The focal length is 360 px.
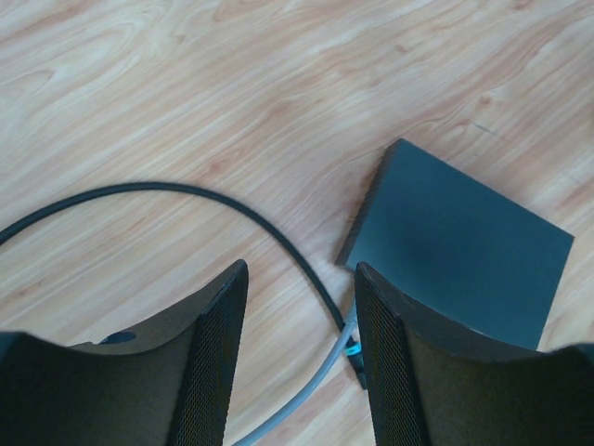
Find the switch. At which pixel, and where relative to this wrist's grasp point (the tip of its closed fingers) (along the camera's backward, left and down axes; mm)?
[465,251], offset (-108, -117, -2)

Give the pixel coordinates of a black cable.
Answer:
[185,190]

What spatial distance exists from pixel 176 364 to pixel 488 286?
0.25 m

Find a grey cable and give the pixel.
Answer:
(304, 392)

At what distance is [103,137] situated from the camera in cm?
24.1

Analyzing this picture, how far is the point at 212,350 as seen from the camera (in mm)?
93

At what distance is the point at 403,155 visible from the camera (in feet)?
0.83

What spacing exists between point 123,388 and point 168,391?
0.59 inches

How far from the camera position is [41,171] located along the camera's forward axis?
232mm

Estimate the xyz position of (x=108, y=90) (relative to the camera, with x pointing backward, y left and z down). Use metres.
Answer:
(-0.244, 0.133, -0.092)

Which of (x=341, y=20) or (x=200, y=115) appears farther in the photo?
(x=341, y=20)

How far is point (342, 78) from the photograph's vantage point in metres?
0.28

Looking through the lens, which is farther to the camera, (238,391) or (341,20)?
(341,20)

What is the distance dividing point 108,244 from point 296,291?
130 mm

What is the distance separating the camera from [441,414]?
0.06 m

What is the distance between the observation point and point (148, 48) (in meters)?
0.25

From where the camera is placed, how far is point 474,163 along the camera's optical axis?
0.29m

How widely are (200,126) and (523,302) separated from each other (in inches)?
10.43

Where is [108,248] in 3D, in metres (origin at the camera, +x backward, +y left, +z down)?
(-0.236, 0.128, 0.015)
